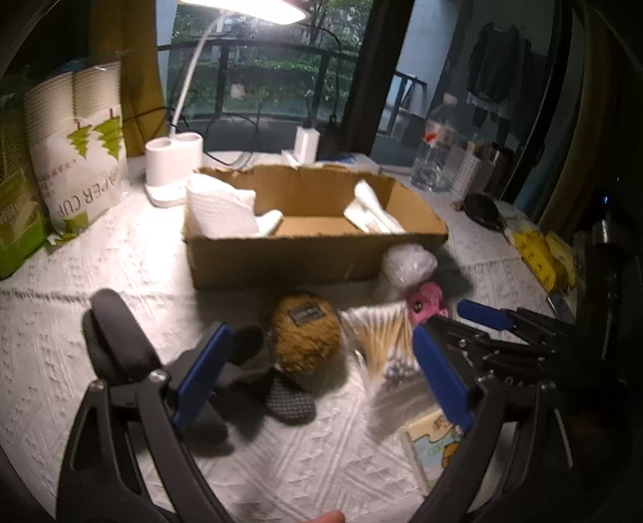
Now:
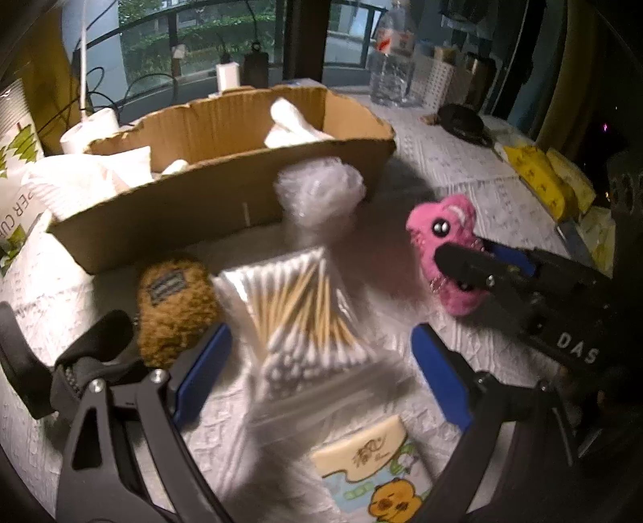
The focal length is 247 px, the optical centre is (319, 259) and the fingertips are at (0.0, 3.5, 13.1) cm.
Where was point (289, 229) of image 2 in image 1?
[380, 287]
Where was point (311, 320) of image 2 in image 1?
[405, 343]
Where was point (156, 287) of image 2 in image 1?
[297, 312]
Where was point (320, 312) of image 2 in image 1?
[407, 340]
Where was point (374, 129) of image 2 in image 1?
[434, 224]
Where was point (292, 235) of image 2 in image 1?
[383, 291]
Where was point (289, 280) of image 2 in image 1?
[392, 319]
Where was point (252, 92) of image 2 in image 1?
[344, 171]
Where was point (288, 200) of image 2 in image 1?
[392, 268]
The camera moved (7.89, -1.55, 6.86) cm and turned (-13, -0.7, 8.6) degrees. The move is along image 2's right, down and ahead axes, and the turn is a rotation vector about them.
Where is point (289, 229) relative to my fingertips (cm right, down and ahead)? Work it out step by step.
Same point in image 1: (380, 287)
Lens distortion: small
With the camera's turn undone = (380, 287) rotated by (13, 0.7, -8.6) degrees = (383, 221)
Parallax in x = 383 - 289 = 94 px
Pixels from centre = 383 - 319 = 64 px
Depth = (focal length * move right - pixels from centre * move ahead) / parallax = (247 * 7.89 - 64 * 6.86) / 94 = (1948.83 - 439.04) / 94 = 1509.79 / 94 = 16.1 cm
Right of the camera = (x - centre x) * depth / focal length = (289 - 319) * 16.1 / 247 = -2.0 cm
Down from the camera = (y - centre y) * depth / focal length = (229 - 259) * 16.1 / 247 = -2.0 cm
Offset = (right, down, depth) - fingertips = (-2.0, -2.0, 16.1) - (0.0, 3.5, 13.1) = (-2.0, -5.5, 3.0) cm
Would the fingertips close on that exact spot? no
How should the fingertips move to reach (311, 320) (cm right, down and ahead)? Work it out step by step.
Same point in image 1: (405, 343)
Lens distortion: too large to triangulate
Depth ~ 11.5 cm
Right of the camera = (x - centre x) * depth / focal length = (311 - 319) * 11.5 / 247 = -0.4 cm
Down from the camera = (y - centre y) * depth / focal length = (320 - 259) * 11.5 / 247 = 2.8 cm
Offset = (right, down, depth) - fingertips = (-0.4, 2.8, 11.5) - (0.0, 3.5, 13.1) = (-0.4, -0.7, -1.6) cm
Would the fingertips close on that exact spot? yes
